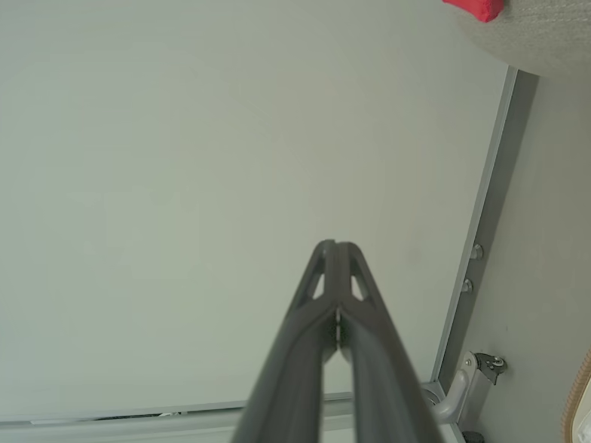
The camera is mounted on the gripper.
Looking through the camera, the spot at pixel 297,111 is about 0.661 metres away.
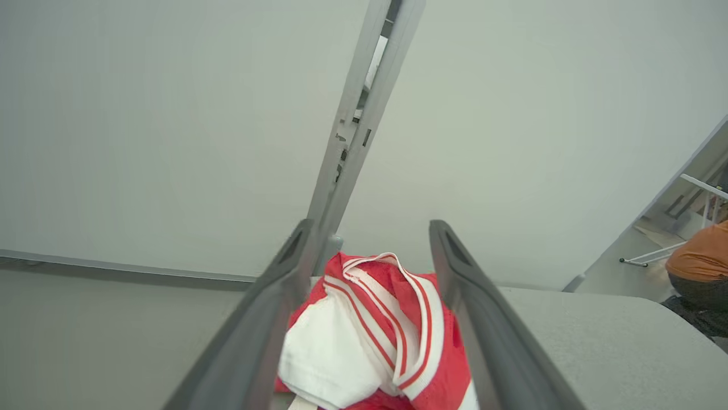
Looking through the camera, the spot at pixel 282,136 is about 0.523 metres away.
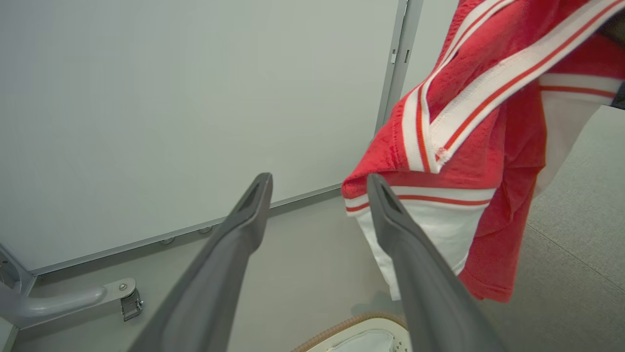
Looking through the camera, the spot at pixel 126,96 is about 0.441 metres away.
